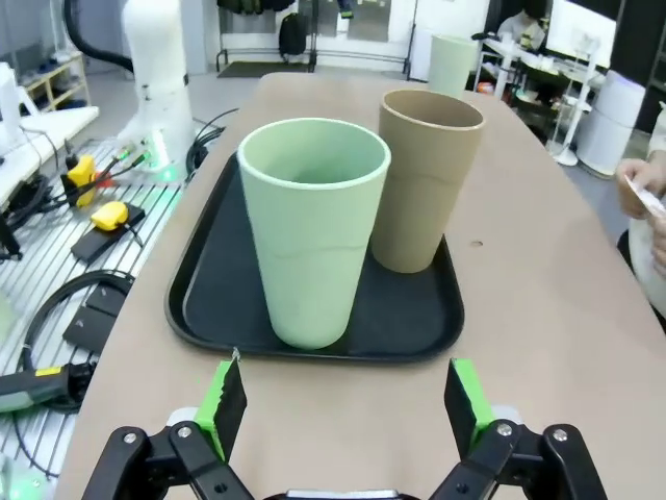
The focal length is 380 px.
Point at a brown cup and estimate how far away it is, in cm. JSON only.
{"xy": [431, 130], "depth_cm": 25.0}
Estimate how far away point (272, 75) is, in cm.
81.2
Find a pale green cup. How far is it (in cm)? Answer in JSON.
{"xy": [313, 172], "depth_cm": 25.8}
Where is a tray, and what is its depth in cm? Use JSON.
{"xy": [408, 317], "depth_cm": 32.3}
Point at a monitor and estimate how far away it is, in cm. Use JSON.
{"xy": [574, 23], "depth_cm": 194.3}
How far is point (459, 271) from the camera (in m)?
0.37
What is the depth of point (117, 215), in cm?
58.0
